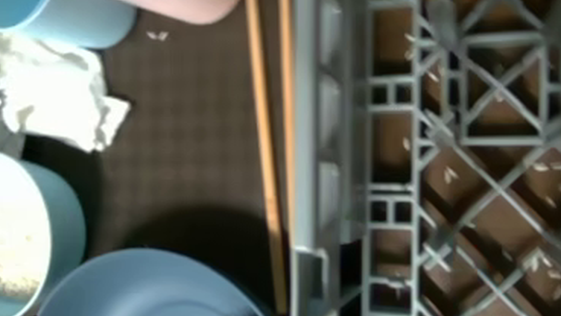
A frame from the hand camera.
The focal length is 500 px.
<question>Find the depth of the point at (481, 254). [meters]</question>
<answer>Depth: 0.266 m.</answer>
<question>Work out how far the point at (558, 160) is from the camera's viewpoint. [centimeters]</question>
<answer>It's 25.3 cm away.</answer>
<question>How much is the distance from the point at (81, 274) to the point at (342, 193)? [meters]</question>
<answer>They're about 0.176 m apart.</answer>
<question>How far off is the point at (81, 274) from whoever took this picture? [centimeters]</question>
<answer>The point at (81, 274) sits about 30.8 cm away.</answer>
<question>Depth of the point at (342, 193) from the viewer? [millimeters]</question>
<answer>That's 241 mm.</answer>
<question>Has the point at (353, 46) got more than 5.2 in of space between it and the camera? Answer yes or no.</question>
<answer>yes</answer>
